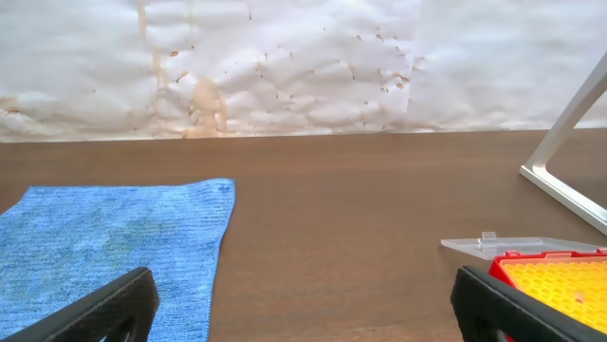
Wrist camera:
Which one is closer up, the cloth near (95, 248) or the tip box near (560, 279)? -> the tip box
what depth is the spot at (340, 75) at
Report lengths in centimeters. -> around 58.2cm
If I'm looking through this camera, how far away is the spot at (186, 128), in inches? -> around 24.0in
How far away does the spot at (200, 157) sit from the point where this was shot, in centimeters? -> around 54.3cm
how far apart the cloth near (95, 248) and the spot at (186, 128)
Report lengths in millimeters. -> around 318mm
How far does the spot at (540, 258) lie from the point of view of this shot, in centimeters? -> around 25.1cm
